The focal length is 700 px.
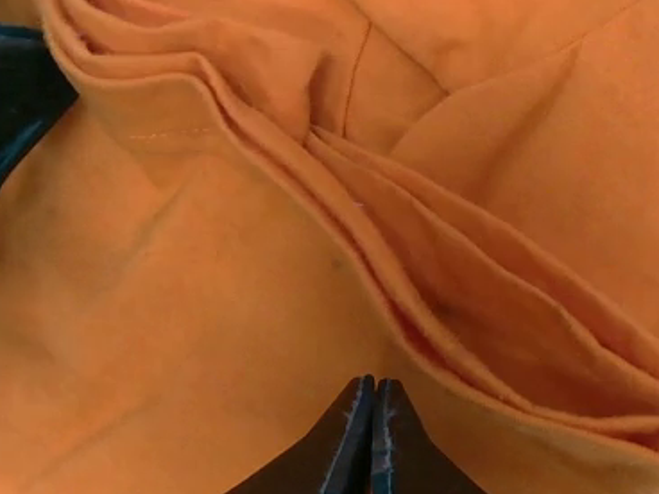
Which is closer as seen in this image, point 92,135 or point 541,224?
point 541,224

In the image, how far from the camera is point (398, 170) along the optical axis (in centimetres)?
14.7

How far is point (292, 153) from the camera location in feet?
0.486

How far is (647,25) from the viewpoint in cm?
13.7

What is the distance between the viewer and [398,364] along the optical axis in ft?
0.482

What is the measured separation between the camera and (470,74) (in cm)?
15.0

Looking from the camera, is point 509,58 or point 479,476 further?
point 509,58

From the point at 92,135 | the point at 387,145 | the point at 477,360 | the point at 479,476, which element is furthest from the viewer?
the point at 92,135

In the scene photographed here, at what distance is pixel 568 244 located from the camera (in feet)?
0.459

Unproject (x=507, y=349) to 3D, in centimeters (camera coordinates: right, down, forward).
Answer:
(3.6, 2.1, 13.8)

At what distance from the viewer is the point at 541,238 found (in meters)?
0.141

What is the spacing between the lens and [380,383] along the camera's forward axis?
14.0cm

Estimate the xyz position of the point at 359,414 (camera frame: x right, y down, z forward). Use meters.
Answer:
(0.005, 0.029, 0.118)

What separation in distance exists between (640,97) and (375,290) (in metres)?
0.065

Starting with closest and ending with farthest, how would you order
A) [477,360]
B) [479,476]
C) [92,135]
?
1. [479,476]
2. [477,360]
3. [92,135]

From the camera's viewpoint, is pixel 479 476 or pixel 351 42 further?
pixel 351 42

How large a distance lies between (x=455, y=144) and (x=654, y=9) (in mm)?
47

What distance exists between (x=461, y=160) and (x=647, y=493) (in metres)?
0.078

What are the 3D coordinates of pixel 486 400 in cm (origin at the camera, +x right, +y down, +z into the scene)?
(3.0, 2.9, 13.0)

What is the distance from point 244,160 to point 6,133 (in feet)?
0.173

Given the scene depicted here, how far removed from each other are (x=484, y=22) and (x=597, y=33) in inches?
0.92

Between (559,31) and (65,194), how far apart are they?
0.122 m

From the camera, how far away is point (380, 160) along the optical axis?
150 mm
